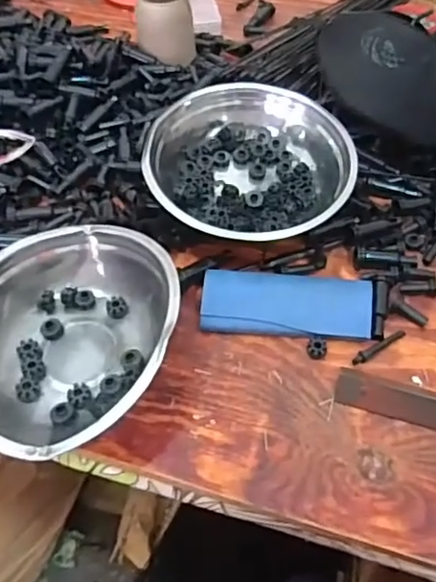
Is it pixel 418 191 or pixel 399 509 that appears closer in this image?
pixel 399 509

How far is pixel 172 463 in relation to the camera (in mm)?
504

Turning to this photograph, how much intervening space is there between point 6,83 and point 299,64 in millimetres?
396

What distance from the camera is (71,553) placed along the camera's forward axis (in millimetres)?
1189

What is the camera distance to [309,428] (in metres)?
0.513

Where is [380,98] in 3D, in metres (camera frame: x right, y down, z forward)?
(0.190, -0.225, 0.645)

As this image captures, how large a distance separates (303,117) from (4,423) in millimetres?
406

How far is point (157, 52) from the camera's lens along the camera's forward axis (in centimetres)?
79.7

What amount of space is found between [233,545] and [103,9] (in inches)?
37.71

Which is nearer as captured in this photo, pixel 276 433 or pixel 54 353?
pixel 276 433

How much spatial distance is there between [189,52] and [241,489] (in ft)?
1.996

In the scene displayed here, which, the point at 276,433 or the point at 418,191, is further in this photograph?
the point at 418,191

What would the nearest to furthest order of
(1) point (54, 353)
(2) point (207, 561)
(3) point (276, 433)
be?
1. (3) point (276, 433)
2. (1) point (54, 353)
3. (2) point (207, 561)

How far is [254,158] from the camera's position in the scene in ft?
2.180

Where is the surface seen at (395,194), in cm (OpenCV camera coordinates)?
(20.8, -11.3, 66.0)

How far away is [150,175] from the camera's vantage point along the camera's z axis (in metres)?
0.594

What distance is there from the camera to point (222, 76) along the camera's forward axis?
2.615 feet

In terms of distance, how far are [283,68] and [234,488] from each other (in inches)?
22.40

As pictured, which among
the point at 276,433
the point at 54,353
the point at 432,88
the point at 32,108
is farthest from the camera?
the point at 32,108

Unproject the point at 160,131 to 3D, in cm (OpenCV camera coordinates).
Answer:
(-6.1, -17.0, 61.3)

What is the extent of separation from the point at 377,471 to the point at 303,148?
36.6cm

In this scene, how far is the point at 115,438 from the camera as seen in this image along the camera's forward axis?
51.5cm

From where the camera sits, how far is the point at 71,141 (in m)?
0.711
